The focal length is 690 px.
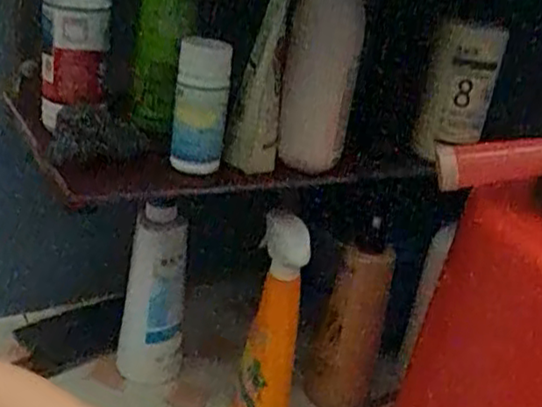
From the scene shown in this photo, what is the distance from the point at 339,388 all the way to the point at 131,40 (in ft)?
1.615

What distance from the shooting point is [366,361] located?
33.43 inches

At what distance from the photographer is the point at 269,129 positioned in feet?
2.117

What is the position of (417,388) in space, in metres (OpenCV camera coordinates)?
(0.169, 0.212, 0.802)

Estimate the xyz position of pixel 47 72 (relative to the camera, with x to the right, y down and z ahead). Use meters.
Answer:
(-0.210, -0.124, 0.648)

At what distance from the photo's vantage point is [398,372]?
2.741 ft

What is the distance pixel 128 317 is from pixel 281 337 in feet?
0.601

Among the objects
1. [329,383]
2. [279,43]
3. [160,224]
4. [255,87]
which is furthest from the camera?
[329,383]

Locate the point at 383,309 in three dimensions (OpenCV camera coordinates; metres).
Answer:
(0.130, 0.122, 0.803)

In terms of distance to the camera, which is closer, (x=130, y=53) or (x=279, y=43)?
(x=279, y=43)

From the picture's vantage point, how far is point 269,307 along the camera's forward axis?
0.766 meters

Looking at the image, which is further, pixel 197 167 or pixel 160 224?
pixel 160 224

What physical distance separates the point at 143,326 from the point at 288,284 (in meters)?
0.198

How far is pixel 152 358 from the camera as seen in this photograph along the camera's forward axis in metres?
0.835

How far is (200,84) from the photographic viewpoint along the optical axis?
0.612 metres

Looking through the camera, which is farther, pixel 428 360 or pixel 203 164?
pixel 428 360

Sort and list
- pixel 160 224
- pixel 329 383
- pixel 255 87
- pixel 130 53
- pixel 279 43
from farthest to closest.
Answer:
pixel 329 383 > pixel 160 224 > pixel 130 53 > pixel 255 87 > pixel 279 43

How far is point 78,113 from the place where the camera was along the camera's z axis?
625 mm

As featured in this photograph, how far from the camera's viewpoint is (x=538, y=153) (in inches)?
23.82

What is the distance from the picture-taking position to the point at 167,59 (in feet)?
2.076

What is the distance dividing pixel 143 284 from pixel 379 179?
0.299 metres

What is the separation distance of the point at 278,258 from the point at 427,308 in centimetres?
17.6

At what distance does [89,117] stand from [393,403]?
0.505 m
